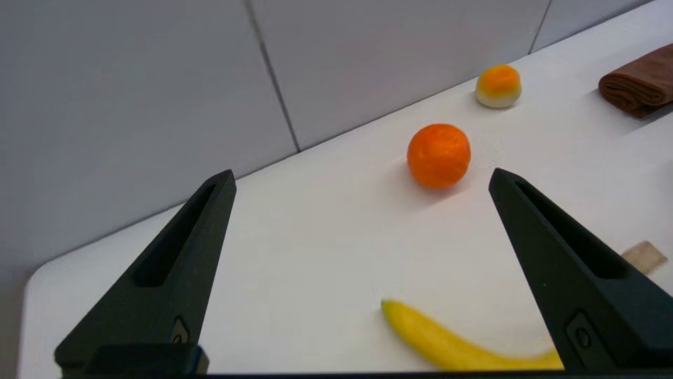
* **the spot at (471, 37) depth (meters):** 0.471
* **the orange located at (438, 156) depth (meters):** 0.386
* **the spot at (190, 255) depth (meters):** 0.081
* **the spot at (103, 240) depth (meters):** 0.459
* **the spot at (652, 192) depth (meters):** 0.401
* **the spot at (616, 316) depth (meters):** 0.066
